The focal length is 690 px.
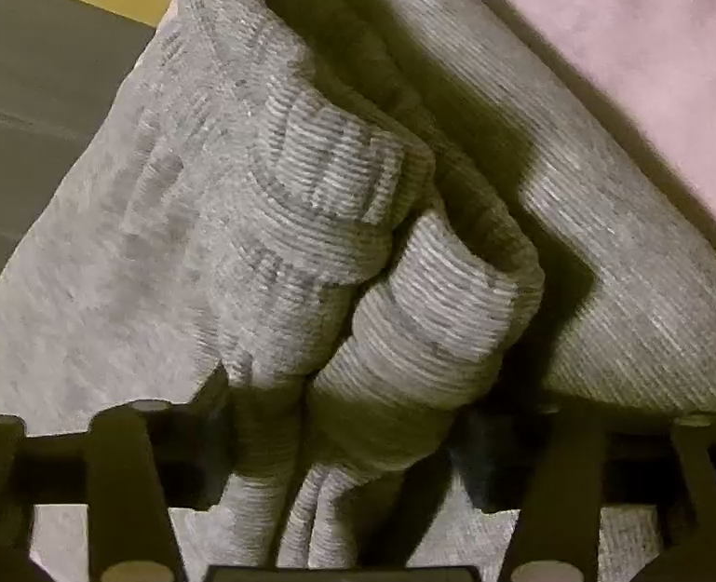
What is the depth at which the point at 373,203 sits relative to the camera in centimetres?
12.4

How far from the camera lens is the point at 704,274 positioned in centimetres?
11.7

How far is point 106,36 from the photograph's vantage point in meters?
1.165

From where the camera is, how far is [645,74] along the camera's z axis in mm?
170

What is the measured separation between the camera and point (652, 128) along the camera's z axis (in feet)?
0.550

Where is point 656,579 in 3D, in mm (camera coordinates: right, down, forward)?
(28, 28, 57)

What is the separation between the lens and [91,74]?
1209mm

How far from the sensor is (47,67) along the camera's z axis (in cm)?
116.5

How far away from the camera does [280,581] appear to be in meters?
0.061

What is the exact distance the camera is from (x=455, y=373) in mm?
125
